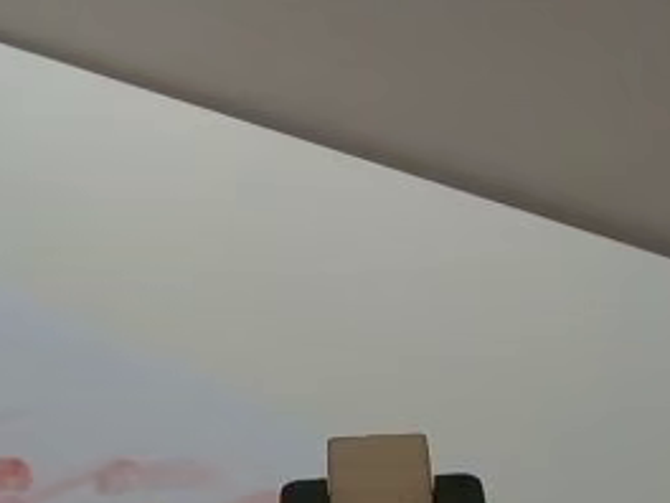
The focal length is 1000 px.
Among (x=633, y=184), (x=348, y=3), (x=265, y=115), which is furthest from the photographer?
(x=265, y=115)

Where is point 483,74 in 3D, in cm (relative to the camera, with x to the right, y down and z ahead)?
(5.8, -6.9, 39.2)

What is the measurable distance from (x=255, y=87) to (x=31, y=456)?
0.220 meters

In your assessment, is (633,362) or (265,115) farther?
(265,115)

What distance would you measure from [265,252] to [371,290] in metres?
0.045

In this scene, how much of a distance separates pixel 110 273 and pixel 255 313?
0.189 feet

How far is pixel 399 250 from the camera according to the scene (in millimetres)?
385

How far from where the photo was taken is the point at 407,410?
1.032 feet

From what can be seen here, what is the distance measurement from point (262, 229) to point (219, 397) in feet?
0.311

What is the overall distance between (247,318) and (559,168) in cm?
14.0

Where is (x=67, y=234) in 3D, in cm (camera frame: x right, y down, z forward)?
(-10.2, -0.6, 38.3)

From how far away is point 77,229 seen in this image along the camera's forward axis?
387 millimetres

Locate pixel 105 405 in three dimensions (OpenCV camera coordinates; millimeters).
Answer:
(-71, 48, 311)

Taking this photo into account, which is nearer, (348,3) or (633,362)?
(633,362)

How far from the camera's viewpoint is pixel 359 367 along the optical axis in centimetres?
33.1

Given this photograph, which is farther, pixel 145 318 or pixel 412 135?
pixel 412 135

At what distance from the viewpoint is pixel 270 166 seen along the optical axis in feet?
1.420

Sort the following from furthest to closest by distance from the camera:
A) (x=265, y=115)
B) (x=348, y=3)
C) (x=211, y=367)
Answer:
(x=265, y=115), (x=348, y=3), (x=211, y=367)

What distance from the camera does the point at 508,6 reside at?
372 millimetres

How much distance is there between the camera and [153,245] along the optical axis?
0.381 meters

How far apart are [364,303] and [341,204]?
6.6 centimetres

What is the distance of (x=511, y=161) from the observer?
40.6cm

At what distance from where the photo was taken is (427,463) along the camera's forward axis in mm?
163
